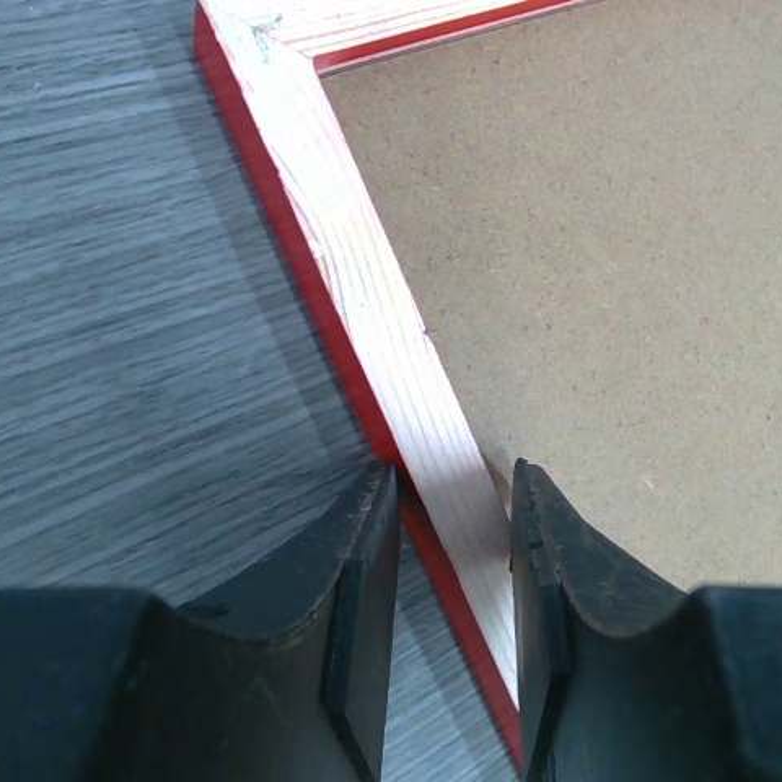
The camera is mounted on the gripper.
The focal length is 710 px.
- Are my finger tips less than 50 mm off from the brown backing board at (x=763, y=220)?
= no
